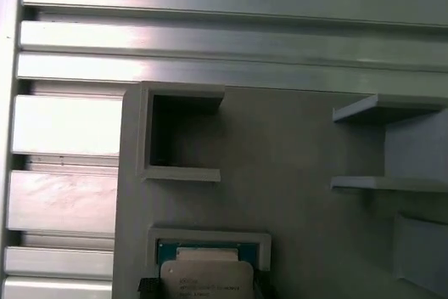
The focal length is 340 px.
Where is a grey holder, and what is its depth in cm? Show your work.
Location: (420, 125)
Endpoints: (393, 190), (395, 96)
Span in pixels = sqrt((395 - 393)**2 + (190 - 96)**2) = 94 px
Real span ~ 3.7 cm
Depth = focal length * real span / span in pixels = 340 * 3.7 / 94 = 13.4 cm
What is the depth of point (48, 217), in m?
0.176
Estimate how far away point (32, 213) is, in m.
0.176
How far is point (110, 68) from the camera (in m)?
0.179
